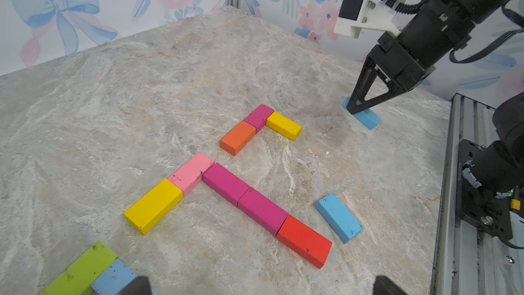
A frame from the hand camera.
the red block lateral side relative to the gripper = Right.
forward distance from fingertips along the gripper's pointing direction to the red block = 5.4in.
